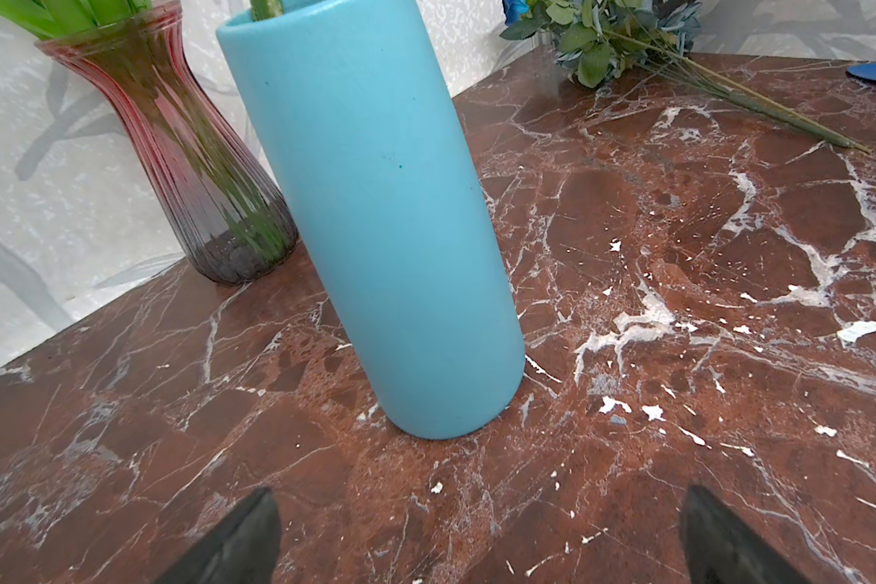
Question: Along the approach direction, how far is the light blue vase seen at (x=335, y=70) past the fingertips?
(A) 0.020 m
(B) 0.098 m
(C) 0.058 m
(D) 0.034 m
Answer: (B) 0.098 m

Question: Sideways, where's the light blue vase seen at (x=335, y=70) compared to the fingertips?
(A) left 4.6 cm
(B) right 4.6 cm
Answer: (A) left 4.6 cm

